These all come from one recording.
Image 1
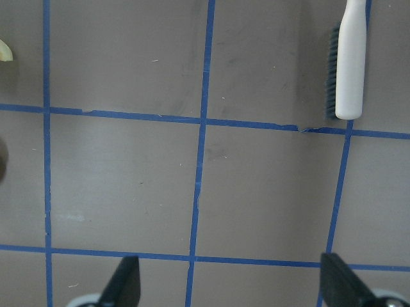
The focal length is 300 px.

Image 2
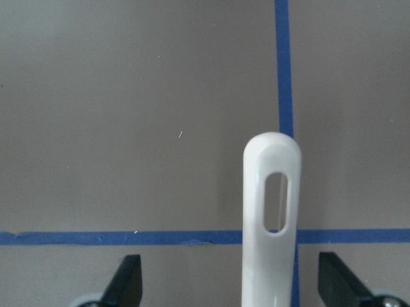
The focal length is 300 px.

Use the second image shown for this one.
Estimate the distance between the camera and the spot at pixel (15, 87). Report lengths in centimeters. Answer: about 22.0 centimetres
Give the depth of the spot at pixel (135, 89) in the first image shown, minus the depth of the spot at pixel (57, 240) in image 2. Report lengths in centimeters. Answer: 24.7 centimetres
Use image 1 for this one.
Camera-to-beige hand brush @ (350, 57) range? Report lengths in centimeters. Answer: about 40.8 centimetres
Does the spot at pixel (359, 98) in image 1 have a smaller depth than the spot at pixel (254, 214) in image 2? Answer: nope
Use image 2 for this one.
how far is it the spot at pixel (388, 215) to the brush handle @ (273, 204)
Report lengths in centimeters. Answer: about 8.1 centimetres
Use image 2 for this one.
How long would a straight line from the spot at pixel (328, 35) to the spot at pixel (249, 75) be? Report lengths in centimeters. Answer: about 6.4 centimetres
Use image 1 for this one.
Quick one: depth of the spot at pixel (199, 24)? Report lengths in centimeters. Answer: about 44.5 centimetres
